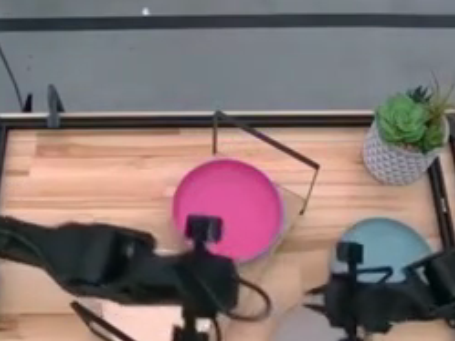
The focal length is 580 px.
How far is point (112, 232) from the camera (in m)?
0.656
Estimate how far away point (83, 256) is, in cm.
62.8
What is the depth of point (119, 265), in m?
0.678
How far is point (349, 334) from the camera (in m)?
0.905
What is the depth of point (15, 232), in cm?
63.6
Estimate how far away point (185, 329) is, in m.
0.747
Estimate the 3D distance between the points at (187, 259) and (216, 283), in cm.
8.7
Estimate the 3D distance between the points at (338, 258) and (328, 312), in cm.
9.6
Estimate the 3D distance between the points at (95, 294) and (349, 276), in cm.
44.5
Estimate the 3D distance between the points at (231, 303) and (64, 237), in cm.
20.9
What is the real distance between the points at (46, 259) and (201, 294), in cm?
17.1
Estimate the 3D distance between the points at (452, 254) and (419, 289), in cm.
6.4
